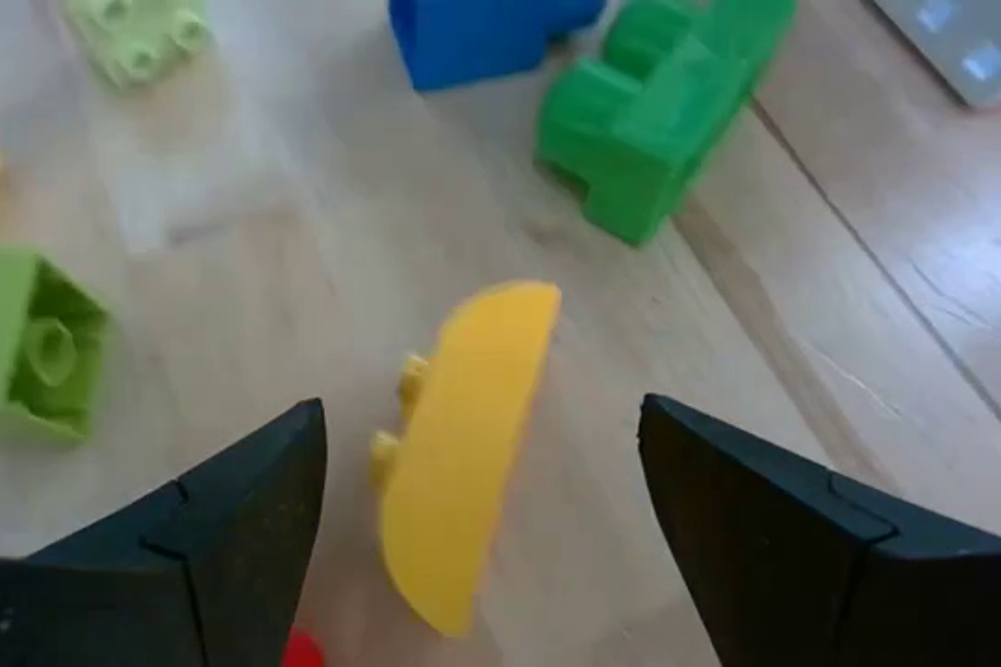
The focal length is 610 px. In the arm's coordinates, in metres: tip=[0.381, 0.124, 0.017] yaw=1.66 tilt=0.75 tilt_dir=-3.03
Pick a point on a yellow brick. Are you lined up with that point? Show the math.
Yellow brick: pixel (460, 454)
Where the gripper would land, going straight down: (500, 432)
Error right in the image ≈ -0.007 m
Error up in the image ≈ -0.004 m
Image right, in the arm's axes = (cos(yaw), sin(yaw)) = (cos(1.66), sin(1.66)) = (-0.089, 0.996)
Image up, in the arm's axes = (-sin(yaw), cos(yaw)) = (-0.996, -0.089)
Move = error right · image right + error up · image up = -0.007 · (-0.089, 0.996) + (-0.004) · (-0.996, -0.089) = (0.005, -0.007) m
Target = tip + move = (0.381, 0.124) + (0.005, -0.007) = (0.386, 0.117) m
Distance to move = √(0.005² + (-0.007)²) = 0.009 m
Lined up (within 0.02 m)? 0.009 < 0.02, so yes
